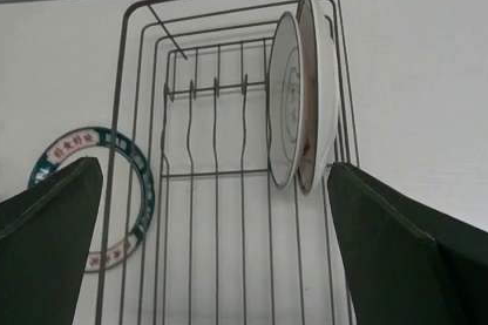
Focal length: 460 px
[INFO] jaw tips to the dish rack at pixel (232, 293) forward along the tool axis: 9.5 centimeters
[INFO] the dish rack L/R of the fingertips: right
